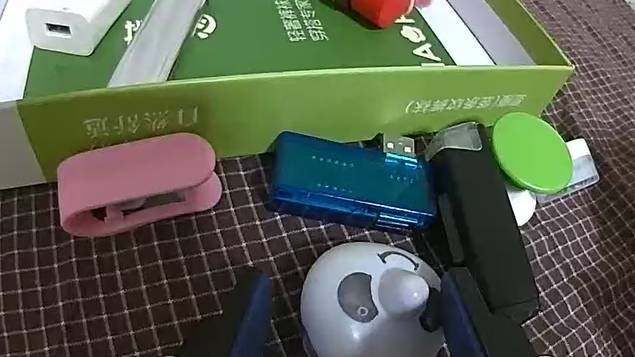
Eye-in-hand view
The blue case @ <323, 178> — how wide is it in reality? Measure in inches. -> That'd be about 1.0 inches.
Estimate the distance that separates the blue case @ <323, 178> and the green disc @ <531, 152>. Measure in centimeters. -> That's roughly 7.1 centimeters.
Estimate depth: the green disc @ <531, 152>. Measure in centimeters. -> I'd estimate 14.7 centimeters.
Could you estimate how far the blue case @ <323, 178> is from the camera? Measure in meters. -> Approximately 0.137 meters.
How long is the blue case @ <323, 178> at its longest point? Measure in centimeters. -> My estimate is 5.1 centimeters.
